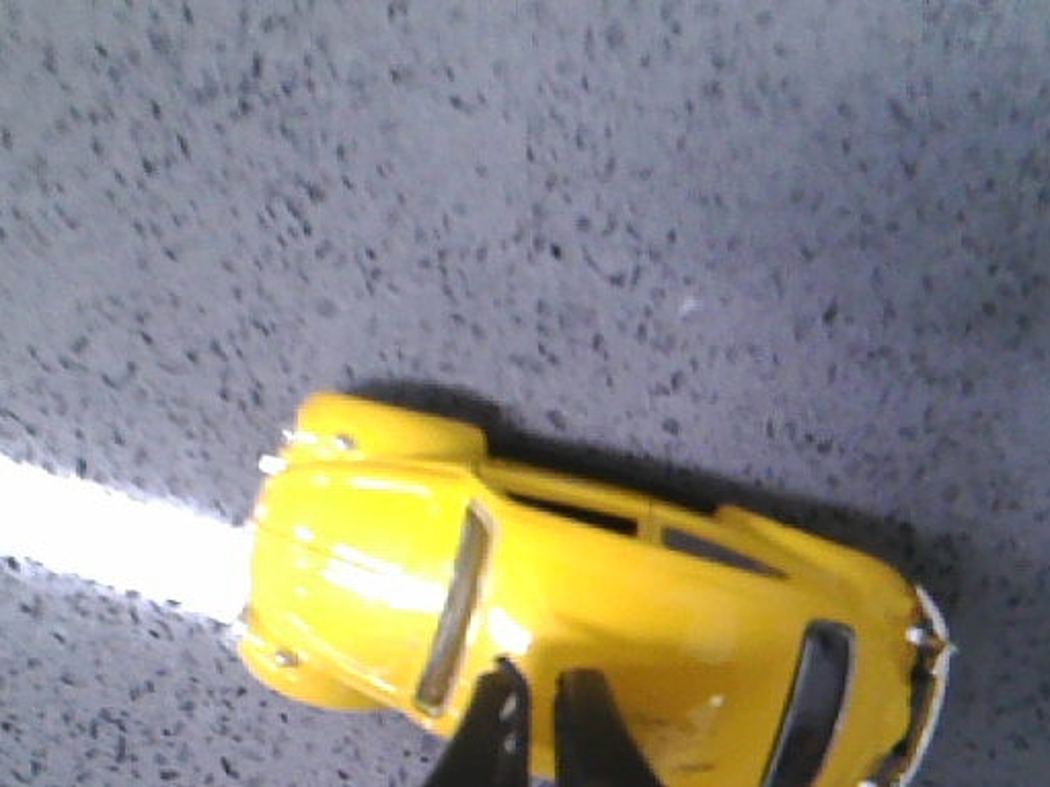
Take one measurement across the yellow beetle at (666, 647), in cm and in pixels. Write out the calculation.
Physical size ≈ 10.8 cm
Edge pixels: (254, 522), (932, 728)
Size in the image = sqrt((932 - 254)^2 + (728 - 522)^2) = 709 px
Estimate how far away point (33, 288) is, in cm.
17.4
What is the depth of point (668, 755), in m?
0.132
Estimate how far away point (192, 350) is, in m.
0.173
